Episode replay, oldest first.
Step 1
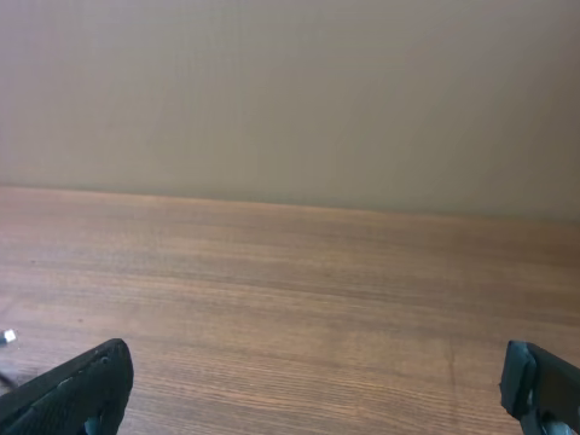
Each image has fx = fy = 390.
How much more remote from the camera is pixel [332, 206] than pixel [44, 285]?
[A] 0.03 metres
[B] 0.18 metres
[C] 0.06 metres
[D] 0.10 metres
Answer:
[B]
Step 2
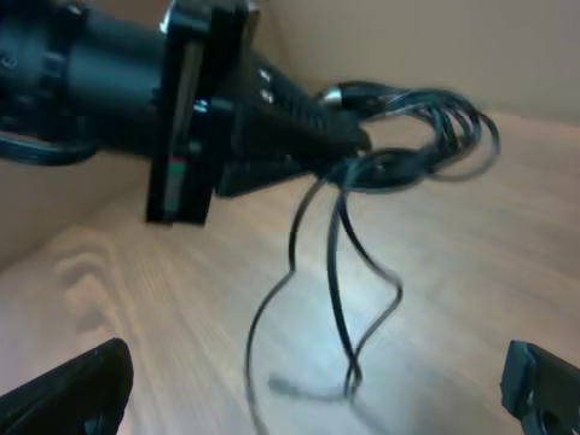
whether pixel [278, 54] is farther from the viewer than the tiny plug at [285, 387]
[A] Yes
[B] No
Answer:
[A]
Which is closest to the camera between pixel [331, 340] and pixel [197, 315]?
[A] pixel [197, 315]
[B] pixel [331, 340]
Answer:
[B]
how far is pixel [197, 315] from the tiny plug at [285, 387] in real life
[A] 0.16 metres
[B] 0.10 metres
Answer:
[A]
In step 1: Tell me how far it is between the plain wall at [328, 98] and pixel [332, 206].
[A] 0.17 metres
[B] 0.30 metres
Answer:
[A]
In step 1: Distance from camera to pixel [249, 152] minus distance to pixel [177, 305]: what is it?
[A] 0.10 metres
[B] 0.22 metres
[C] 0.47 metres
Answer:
[B]
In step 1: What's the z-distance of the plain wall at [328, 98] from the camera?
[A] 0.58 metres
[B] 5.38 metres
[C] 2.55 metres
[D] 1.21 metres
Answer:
[A]
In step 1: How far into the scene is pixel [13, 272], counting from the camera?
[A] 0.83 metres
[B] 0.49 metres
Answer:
[B]
